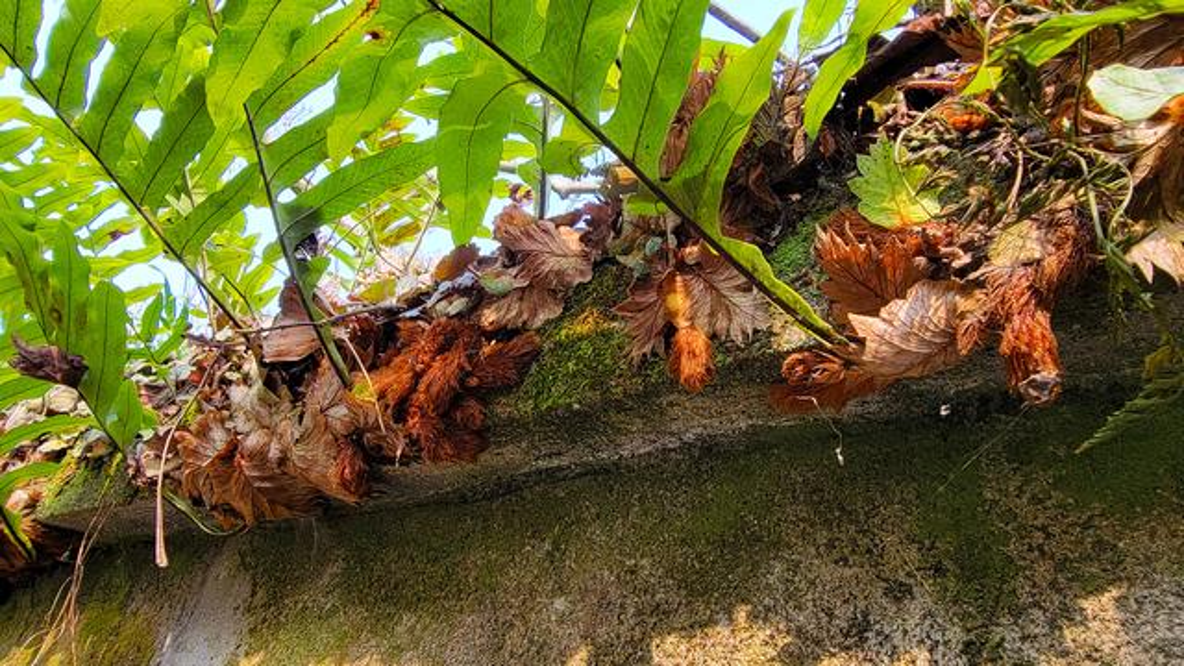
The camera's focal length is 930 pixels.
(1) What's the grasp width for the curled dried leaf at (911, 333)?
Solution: 8.9 cm
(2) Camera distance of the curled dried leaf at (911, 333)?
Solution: 102.1 cm
